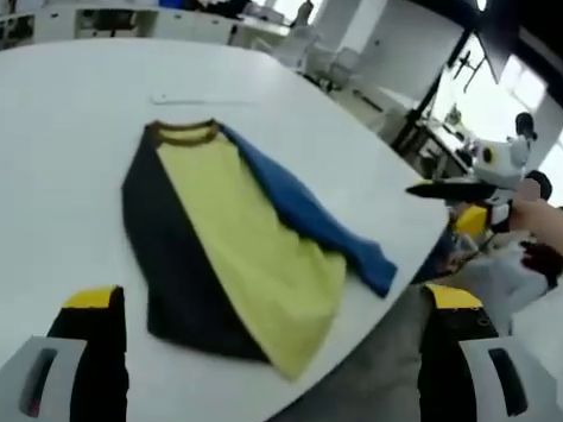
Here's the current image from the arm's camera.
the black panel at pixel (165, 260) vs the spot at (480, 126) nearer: the black panel at pixel (165, 260)
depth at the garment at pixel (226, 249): 29 centimetres
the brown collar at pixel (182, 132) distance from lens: 42 centimetres
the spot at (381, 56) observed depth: 410 centimetres
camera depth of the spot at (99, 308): 7 centimetres
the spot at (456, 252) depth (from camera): 92 centimetres
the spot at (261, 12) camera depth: 353 centimetres
